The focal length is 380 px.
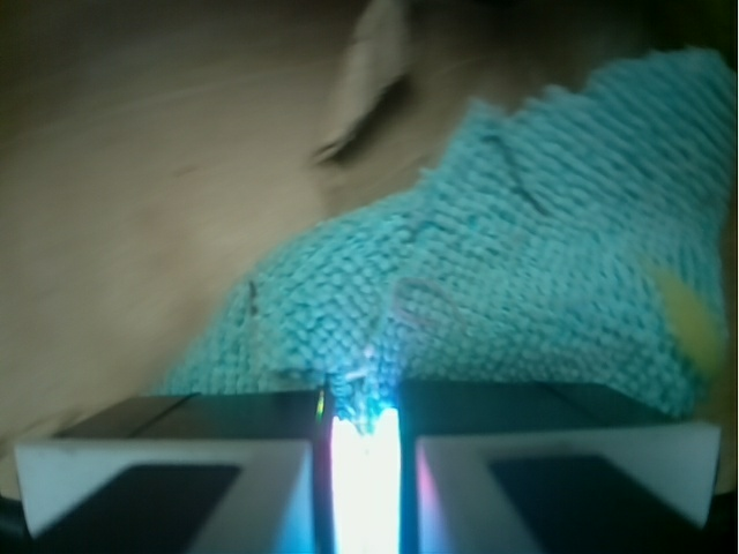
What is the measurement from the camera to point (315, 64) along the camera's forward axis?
80 millimetres

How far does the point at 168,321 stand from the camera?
2.74 inches

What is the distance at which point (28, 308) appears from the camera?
69 mm

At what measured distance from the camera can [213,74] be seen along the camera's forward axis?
0.079 metres

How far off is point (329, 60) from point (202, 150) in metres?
0.033

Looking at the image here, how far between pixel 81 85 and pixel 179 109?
23 mm

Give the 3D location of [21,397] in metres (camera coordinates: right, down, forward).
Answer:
(-0.062, 0.021, 0.065)

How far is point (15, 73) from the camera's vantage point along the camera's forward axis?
7.5 cm

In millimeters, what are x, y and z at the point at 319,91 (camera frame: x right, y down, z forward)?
(-7, -40, 79)

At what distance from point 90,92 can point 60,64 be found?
11 mm

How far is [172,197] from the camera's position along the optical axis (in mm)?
74

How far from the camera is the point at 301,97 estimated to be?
0.259 feet

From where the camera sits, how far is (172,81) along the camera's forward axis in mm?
78

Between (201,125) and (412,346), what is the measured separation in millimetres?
61
